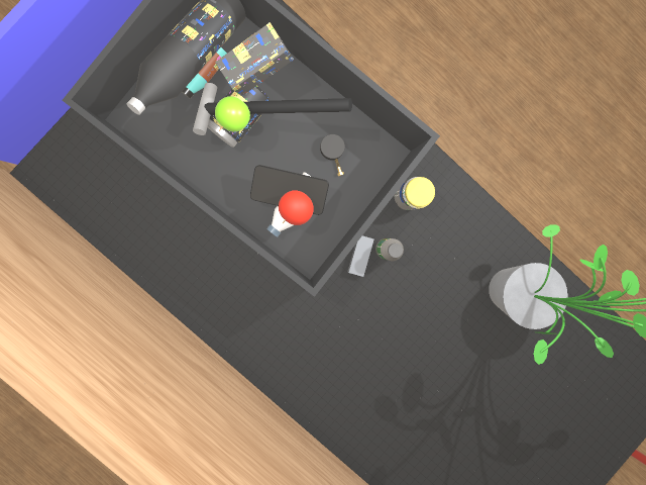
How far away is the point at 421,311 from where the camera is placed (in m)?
1.14

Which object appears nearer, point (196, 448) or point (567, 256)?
point (196, 448)

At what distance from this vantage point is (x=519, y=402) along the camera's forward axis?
45.56 inches

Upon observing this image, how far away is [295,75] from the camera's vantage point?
1105mm

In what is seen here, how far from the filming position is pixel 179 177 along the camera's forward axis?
1092 millimetres

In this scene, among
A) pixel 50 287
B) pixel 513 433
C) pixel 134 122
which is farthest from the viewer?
pixel 513 433

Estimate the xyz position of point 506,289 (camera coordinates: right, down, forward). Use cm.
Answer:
(38.3, 9.8, 102.1)

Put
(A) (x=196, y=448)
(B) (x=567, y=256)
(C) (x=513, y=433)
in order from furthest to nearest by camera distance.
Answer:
(B) (x=567, y=256) > (C) (x=513, y=433) > (A) (x=196, y=448)

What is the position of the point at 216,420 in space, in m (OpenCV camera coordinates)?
(-0.177, 0.296, 0.811)

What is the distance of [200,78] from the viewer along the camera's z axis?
41.37 inches

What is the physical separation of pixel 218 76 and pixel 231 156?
0.18 m

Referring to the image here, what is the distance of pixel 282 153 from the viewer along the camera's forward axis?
3.629 ft

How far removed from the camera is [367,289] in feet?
3.70

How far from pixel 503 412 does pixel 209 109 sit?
0.96 meters

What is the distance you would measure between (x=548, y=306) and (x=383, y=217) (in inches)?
15.72

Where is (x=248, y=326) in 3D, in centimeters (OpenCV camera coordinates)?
(-16.9, 19.2, 111.2)

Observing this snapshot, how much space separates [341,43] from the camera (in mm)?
1788

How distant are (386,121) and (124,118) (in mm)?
577

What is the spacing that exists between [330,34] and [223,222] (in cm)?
113.4

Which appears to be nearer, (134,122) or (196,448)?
(196,448)

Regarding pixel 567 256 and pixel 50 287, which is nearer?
pixel 50 287

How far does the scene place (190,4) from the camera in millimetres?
1057

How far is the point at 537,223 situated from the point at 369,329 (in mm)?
1042
